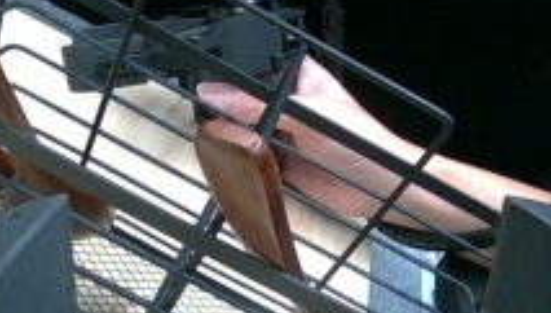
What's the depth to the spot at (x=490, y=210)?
21.2 cm
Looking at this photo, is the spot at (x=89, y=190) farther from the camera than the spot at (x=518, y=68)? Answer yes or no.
no
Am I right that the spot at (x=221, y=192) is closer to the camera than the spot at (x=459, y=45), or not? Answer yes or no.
yes
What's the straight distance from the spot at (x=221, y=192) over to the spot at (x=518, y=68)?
119.7 cm
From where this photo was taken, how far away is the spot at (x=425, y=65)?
120.6 cm
